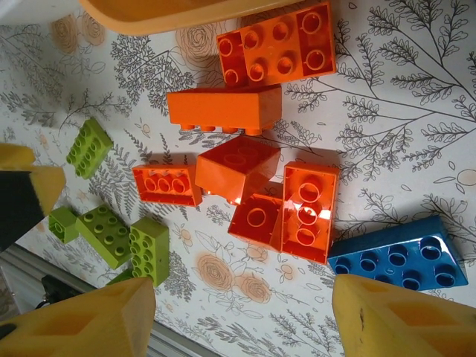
If you nudge a selection box from the green lego seen at column 91, row 146 to the blue lego seen at column 413, row 256 on this image using arrow keys, do you press right or left?
right
Which of the green lego seen at column 91, row 146 or the blue lego seen at column 413, row 256 could the wrist camera touch with a shorter straight move?
the blue lego
Which has fewer pixel columns between it and the image's right edge: the green lego seen at column 91, row 146 or the blue lego seen at column 413, row 256?
the blue lego
